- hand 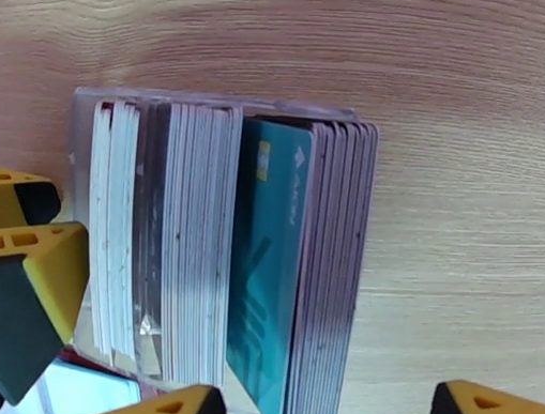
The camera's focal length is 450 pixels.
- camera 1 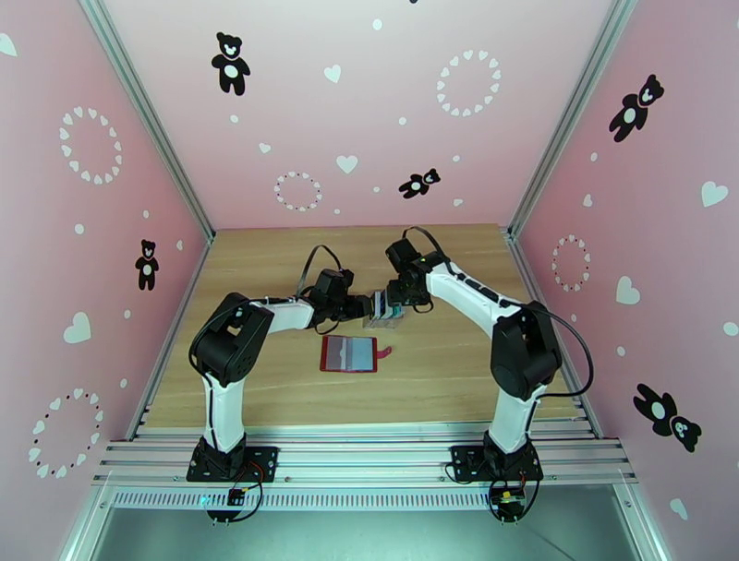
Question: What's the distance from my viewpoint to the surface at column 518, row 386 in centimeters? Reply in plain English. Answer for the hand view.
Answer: I'd estimate 18.7 centimeters.

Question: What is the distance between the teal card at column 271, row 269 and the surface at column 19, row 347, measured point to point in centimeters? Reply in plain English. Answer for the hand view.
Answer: Just about 9.1 centimeters.

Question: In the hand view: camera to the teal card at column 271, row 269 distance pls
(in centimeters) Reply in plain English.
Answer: I'd say 11.9 centimeters.

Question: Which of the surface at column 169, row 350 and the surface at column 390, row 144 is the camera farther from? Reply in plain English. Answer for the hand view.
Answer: The surface at column 390, row 144.

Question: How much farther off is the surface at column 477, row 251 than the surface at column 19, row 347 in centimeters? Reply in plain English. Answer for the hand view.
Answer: Close to 5.3 centimeters.

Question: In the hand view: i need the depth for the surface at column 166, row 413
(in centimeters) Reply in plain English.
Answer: The depth is 7.9 centimeters.

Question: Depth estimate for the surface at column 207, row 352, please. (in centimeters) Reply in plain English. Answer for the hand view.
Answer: Around 13.0 centimeters.

